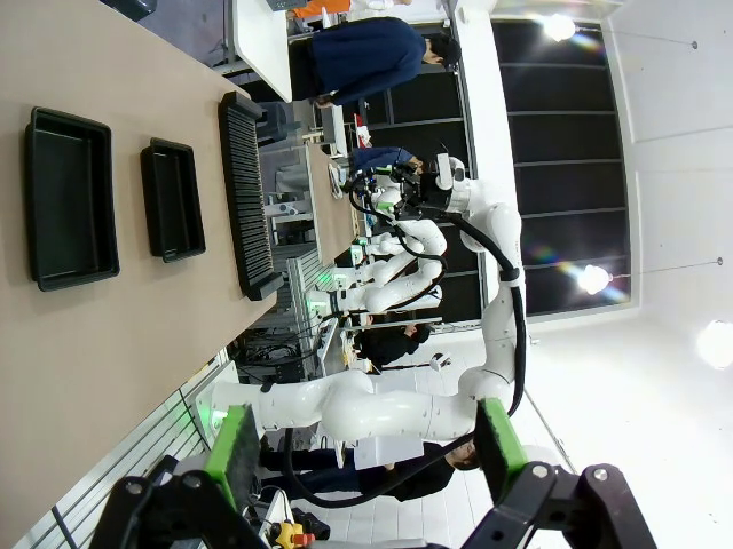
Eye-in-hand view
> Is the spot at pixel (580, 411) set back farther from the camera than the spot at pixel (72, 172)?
Yes
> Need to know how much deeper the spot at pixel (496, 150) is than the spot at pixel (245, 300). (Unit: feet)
13.0 ft
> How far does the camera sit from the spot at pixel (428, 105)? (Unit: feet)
16.7 ft
